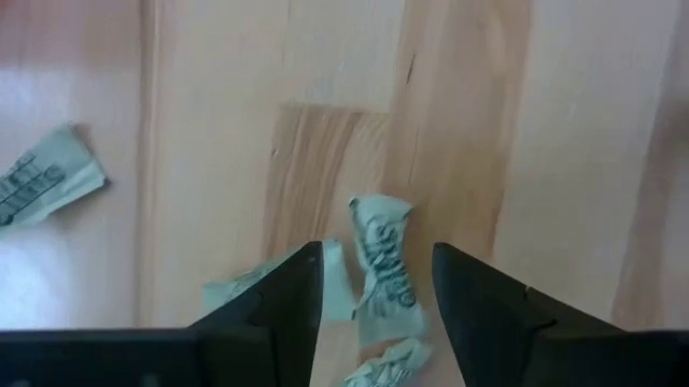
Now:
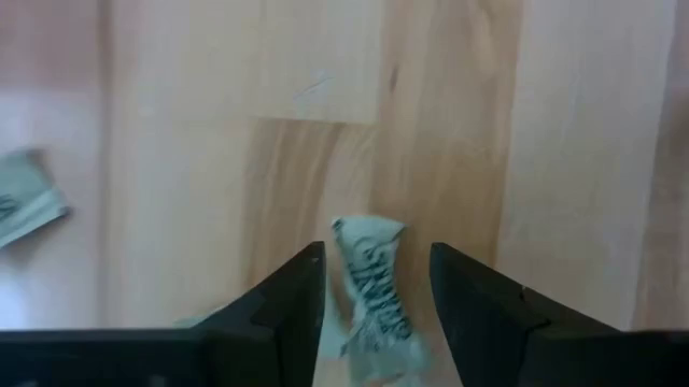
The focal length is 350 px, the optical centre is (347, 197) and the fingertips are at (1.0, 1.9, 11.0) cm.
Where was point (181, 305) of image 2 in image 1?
[207, 271]
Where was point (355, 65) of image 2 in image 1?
[374, 58]
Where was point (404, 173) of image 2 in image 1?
[414, 158]
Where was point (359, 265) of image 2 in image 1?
[371, 240]
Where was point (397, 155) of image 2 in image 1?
[409, 142]
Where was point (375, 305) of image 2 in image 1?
[384, 276]
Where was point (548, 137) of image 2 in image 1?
[549, 132]
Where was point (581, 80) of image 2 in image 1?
[584, 80]
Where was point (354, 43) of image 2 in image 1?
[373, 38]
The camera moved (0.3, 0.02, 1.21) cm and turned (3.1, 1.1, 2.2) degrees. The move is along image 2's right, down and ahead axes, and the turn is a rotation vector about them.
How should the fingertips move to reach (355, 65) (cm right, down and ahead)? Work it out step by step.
Match in image 1: (374, 58)
Lens distortion: small
With the camera's turn undone = (374, 58) rotated by (-3.1, -1.1, -2.2) degrees = (362, 79)
Shift in y = 79 - 65 = 14 px
Pixels from centre = 79 - 197 = -118 px
Depth = (focal length * move down - pixels from centre * move ahead) / shift = (350 * 0.02 - (-118) * 1.21) / 14 = (7 - (-142.78)) / 14 = 149.78 / 14 = 10.7 cm
Right of the camera = (x - centre x) * depth / focal length = (355 - 347) * 10.7 / 350 = 0.2 cm
Down from the camera = (y - centre y) * depth / focal length = (65 - 197) * 10.7 / 350 = -4.0 cm
From the fingertips = (right, down, depth) - fingertips = (0.2, -4.0, 10.7) - (1.0, 1.9, 11.0) = (-0.8, -5.9, -0.3) cm
Between the fingers? no
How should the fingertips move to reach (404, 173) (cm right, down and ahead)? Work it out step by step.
Match in image 1: (414, 158)
Lens distortion: small
With the camera's turn undone = (414, 158) rotated by (-3.1, -1.1, -2.2) degrees = (406, 175)
Shift in x = 406 - 404 = 2 px, too small to triangulate
Depth by eye ~ 11.6 cm
Right of the camera = (x - centre x) * depth / focal length = (404 - 347) * 11.6 / 350 = 1.9 cm
Down from the camera = (y - centre y) * depth / focal length = (173 - 197) * 11.6 / 350 = -0.8 cm
From the fingertips = (right, down, depth) - fingertips = (1.9, -0.8, 11.6) - (1.0, 1.9, 11.0) = (0.9, -2.7, 0.6) cm
Between the fingers? no
